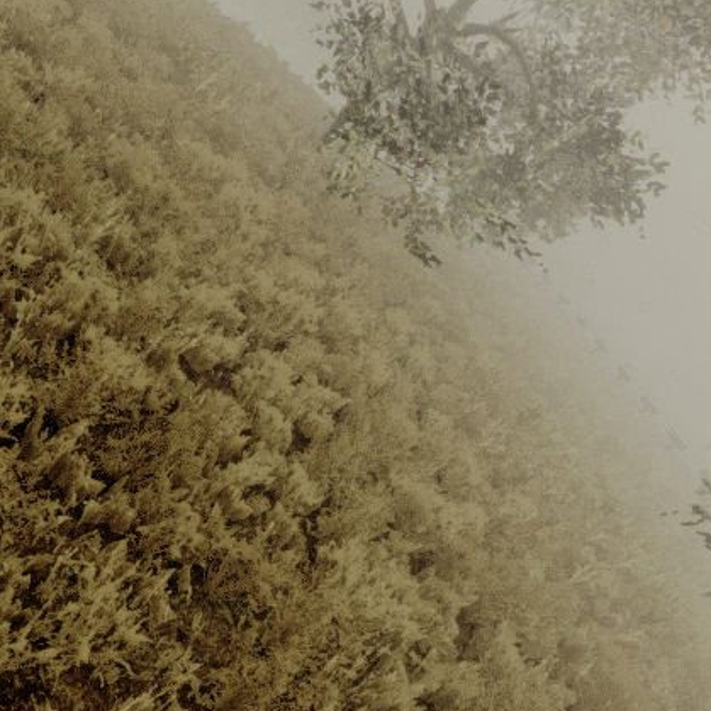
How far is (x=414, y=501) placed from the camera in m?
5.43

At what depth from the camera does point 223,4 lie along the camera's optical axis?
21671 millimetres

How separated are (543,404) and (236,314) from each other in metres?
8.66

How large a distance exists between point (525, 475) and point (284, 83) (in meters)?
12.7

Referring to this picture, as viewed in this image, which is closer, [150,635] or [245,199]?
[150,635]

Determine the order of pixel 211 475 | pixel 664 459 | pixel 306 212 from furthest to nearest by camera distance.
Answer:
pixel 664 459, pixel 306 212, pixel 211 475

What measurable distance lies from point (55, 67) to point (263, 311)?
353cm

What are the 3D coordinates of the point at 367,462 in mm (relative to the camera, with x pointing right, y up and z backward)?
(129, -1154, -6087)

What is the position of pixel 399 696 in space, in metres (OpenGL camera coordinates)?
(0.30, -2.32, -3.91)

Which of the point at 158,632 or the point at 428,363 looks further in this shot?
the point at 428,363

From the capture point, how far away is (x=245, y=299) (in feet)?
20.3

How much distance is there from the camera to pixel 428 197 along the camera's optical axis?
8408mm

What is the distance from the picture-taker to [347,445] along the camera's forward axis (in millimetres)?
5088

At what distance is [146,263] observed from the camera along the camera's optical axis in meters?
5.18

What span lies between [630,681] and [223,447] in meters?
4.78

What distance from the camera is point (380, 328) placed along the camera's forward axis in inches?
278

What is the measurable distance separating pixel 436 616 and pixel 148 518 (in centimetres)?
284

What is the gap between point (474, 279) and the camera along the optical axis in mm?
17889

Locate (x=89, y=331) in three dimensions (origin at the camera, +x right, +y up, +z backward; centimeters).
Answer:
(-176, 17, -358)

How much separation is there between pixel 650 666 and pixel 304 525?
5741 mm

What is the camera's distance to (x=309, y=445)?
213 inches

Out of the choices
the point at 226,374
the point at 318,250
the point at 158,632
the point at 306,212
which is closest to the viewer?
the point at 158,632

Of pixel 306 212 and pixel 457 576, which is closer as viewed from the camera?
pixel 457 576
